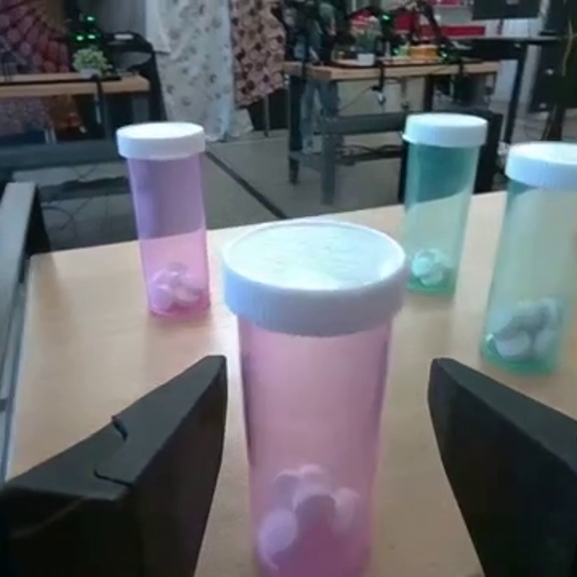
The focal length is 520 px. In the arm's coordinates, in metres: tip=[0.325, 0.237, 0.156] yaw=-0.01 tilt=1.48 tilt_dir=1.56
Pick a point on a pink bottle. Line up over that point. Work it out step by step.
Pink bottle: at (161, 145)
Where the gripper would land: (333, 467)
Error right in the picture ≈ -0.050 m
Error up in the picture ≈ 0.067 m
Picture right, in the arm's axes = (cos(yaw), sin(yaw)) = (cos(-0.01), sin(-0.01)) = (1.000, -0.010)
Picture up, in the arm's axes = (-sin(yaw), cos(yaw)) = (0.010, 1.000)
Move = error right × picture right + error up × picture up = -0.050 × (1.000, -0.010) + 0.067 × (0.010, 1.000) = (-0.049, 0.068) m
Target = tip + move = (0.325, 0.237) + (-0.049, 0.068) = (0.276, 0.305) m
Length of the move = √((-0.049)² + 0.068²) = 0.084 m
Lined up before the move (within 0.02 m)? 0.084 ≥ 0.02, so no
